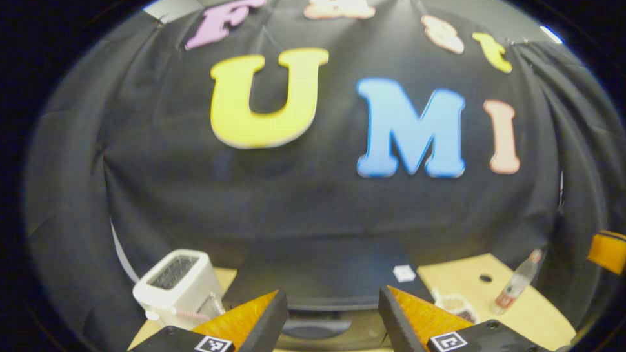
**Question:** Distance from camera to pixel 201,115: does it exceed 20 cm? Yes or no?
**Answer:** yes

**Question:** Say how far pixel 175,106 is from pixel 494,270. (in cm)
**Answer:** 126.2 cm

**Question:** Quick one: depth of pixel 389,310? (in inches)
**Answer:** 3.9 in

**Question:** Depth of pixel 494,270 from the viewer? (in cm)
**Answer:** 42.6 cm

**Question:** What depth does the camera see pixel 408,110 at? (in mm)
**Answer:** 532 mm

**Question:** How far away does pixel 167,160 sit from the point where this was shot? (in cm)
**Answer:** 56.8 cm

